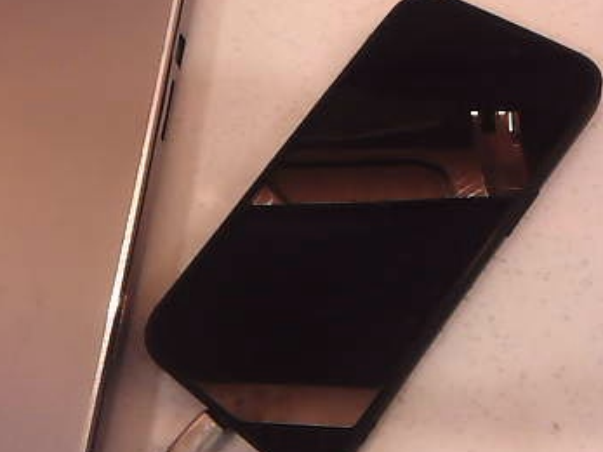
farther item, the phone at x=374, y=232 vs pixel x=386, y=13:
Pixel x=386, y=13
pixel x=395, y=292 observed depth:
25 cm
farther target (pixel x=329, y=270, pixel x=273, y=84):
Pixel x=273, y=84
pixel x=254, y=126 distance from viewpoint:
29 cm
